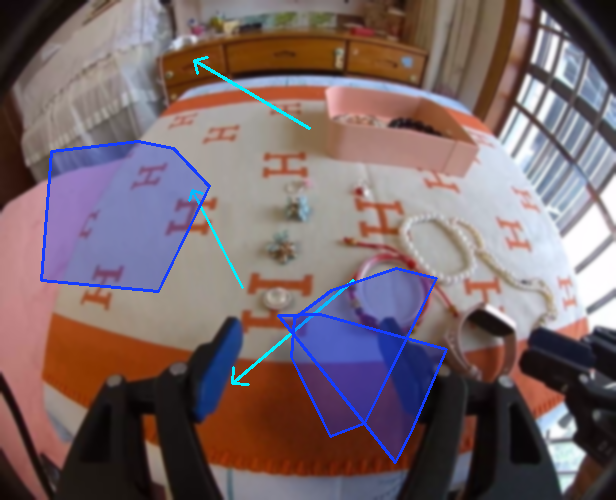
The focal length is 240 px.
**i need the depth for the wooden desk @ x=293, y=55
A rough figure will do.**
733 mm

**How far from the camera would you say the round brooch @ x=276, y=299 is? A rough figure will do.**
161 mm

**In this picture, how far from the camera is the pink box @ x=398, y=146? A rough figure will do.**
224 mm

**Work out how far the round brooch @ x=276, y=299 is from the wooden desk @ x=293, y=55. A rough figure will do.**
1006 mm

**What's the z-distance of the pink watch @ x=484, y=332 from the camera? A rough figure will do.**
145 mm

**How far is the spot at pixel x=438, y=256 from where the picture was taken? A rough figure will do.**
182 mm

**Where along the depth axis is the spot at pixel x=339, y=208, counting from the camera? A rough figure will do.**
206 mm

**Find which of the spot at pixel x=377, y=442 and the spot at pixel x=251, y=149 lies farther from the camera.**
The spot at pixel x=251, y=149

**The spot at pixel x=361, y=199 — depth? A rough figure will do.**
213 mm

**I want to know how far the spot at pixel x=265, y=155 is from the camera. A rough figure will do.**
250 mm

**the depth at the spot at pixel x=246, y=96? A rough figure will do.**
357 mm

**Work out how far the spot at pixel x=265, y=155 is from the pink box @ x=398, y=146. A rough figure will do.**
145 mm

